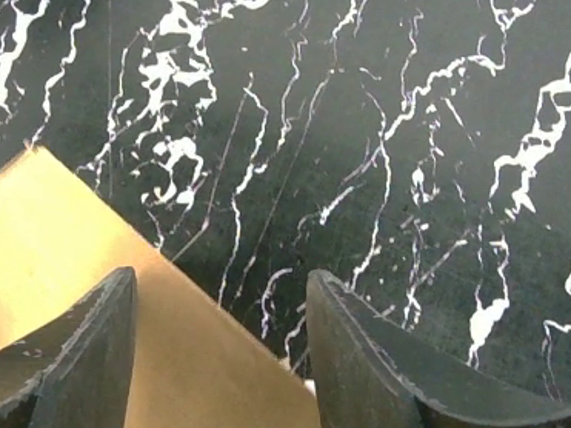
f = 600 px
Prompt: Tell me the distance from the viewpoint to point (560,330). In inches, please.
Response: Its depth is about 12.8in.

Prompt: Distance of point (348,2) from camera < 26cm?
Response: No.

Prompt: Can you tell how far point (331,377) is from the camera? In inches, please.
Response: It's about 4.7in away.

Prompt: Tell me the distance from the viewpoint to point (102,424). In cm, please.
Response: Point (102,424) sits about 10.5cm away.

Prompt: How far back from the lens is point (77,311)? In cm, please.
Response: Approximately 11.0cm.

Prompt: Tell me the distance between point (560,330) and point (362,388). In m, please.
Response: About 0.269m, straight-line.

